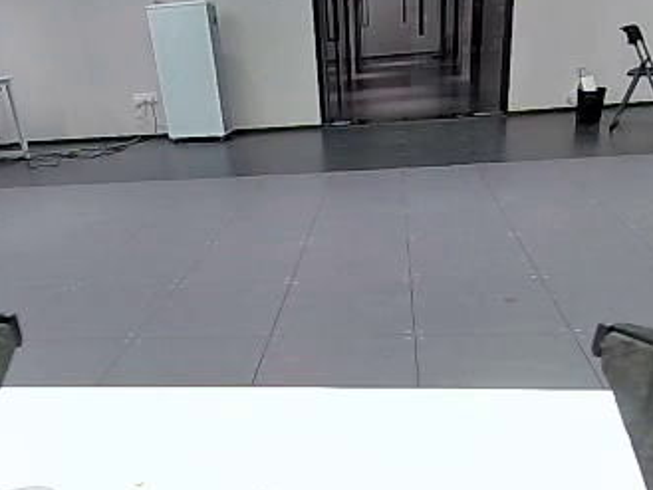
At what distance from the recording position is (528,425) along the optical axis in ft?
1.18

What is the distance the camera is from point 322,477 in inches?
13.01

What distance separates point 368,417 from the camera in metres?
0.38

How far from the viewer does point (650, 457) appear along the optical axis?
0.269ft

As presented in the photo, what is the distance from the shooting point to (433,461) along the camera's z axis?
33.6cm

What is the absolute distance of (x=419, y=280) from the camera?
2056 millimetres

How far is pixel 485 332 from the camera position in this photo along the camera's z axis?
65.43 inches

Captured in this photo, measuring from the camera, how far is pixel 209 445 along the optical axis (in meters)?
0.36
